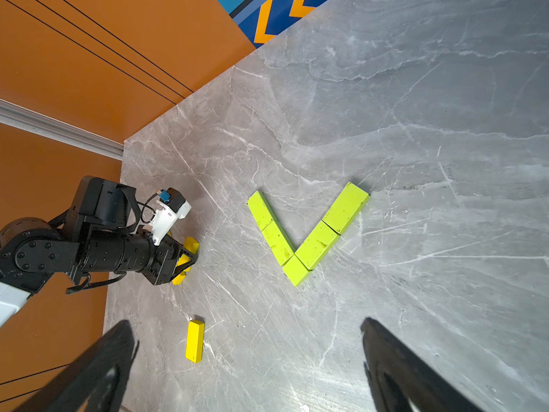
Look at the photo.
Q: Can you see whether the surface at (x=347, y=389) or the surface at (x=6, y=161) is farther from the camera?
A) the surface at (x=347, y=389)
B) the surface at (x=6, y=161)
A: B
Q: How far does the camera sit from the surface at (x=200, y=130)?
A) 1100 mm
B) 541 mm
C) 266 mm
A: B
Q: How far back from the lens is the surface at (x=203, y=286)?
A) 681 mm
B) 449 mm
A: B
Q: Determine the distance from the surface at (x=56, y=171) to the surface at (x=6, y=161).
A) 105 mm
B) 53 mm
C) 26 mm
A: A
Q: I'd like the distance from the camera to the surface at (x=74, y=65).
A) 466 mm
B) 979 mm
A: A
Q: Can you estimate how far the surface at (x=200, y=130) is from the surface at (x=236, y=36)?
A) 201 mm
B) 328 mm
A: A
